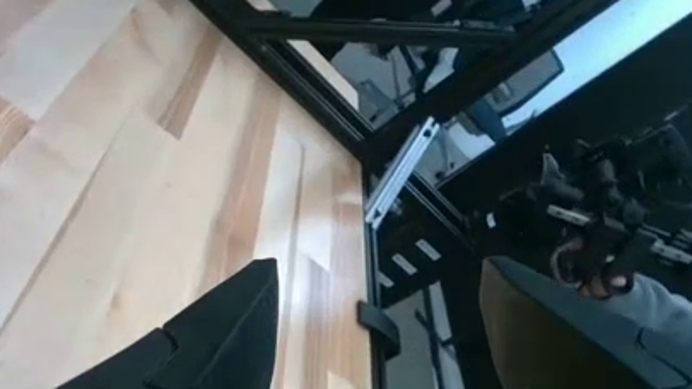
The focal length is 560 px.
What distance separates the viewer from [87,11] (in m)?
0.444

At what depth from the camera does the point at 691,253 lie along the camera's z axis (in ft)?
1.799

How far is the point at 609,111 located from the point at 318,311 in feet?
8.846

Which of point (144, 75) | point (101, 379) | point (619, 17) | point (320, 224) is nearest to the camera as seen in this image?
point (101, 379)

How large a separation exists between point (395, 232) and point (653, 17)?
3.422m

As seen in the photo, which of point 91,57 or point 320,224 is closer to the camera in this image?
point 91,57

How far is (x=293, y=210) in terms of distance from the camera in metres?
0.527

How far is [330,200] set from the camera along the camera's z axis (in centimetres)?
60.2

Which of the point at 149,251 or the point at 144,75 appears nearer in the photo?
the point at 149,251

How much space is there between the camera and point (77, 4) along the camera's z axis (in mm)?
439

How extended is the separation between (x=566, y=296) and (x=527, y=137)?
315.5cm

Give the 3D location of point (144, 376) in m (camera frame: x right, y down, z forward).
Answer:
(-0.022, 0.020, 0.061)

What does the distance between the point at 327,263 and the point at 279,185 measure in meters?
0.088

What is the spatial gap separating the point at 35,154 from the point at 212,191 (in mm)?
145

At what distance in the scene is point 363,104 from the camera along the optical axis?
0.812m

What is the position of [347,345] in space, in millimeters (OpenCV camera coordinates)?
(1, 130, 476)

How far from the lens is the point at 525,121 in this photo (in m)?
3.223

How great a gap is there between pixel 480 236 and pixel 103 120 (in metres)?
0.605

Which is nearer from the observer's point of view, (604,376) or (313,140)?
(604,376)

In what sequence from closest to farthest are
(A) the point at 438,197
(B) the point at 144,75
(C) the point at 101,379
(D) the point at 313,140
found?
(C) the point at 101,379, (B) the point at 144,75, (D) the point at 313,140, (A) the point at 438,197

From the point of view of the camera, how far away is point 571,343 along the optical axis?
7.5 cm

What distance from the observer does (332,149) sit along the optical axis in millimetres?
684

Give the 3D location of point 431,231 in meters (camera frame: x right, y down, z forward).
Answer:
(0.122, 0.053, 0.796)
